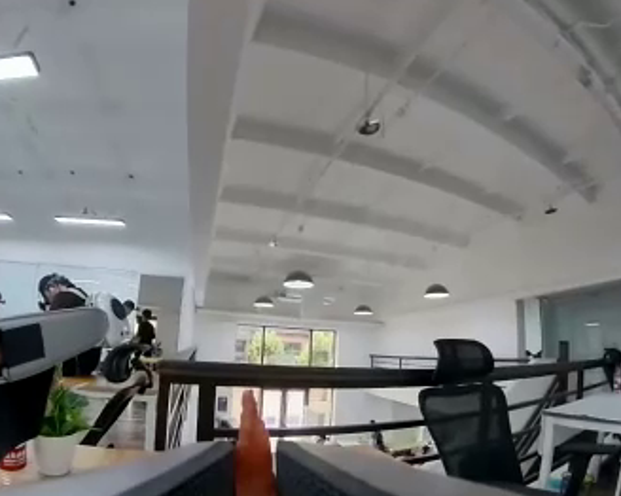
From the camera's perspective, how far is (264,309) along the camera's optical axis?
6.871 m

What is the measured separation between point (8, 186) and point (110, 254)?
2441 mm

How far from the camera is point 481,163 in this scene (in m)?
3.991

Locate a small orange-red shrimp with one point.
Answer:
(252, 460)

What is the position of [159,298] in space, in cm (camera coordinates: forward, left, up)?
(498.4, 289.3, -90.8)

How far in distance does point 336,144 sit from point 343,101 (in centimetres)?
76.4

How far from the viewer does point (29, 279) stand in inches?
155.21

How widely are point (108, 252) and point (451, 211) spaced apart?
254.70 inches

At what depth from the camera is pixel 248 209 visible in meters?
5.115

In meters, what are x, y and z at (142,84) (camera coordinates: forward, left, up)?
(2.629, 1.679, 1.836)

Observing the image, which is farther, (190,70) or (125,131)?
(125,131)

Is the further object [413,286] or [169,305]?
[413,286]

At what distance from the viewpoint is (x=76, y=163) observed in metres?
3.622

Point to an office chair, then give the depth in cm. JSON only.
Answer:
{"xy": [476, 421], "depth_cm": 98.4}

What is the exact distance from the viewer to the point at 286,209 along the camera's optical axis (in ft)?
16.270

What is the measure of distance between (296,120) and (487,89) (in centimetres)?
208.8

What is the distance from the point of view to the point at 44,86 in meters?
2.256

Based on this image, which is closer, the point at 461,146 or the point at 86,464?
the point at 86,464

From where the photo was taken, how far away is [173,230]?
207.00 inches
